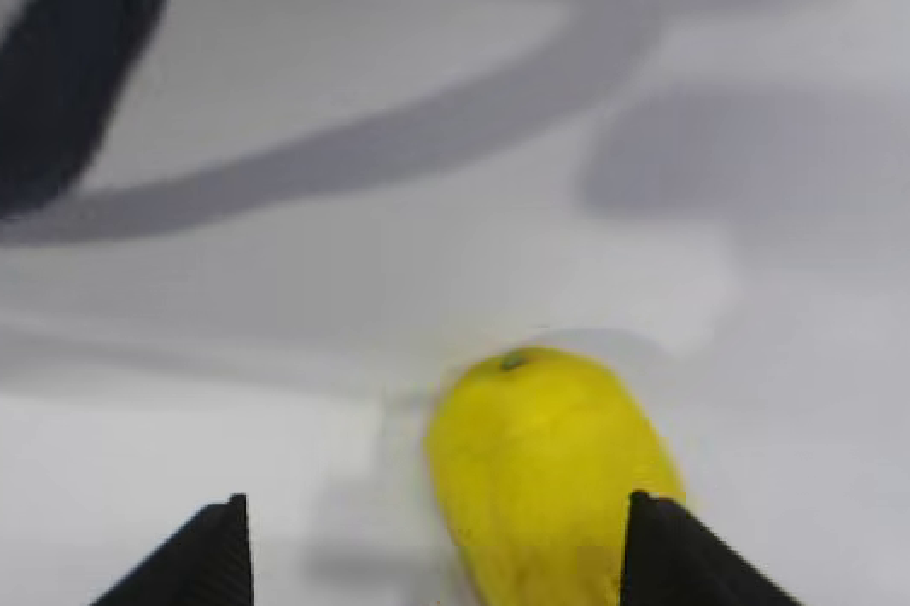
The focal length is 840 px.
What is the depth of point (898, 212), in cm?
22.1
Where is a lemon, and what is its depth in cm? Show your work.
Position in the image: (540, 444)
Endpoints: (466, 562), (672, 468)
Span in pixels = sqrt((672 - 466)**2 + (562 - 468)**2) = 226 px
True span ~ 4.2 cm
Distance from the camera = focal length * true span / span in pixels = 840 * 4.2 / 226 = 15.6 cm
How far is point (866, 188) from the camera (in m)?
0.218
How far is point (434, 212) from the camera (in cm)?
18.2
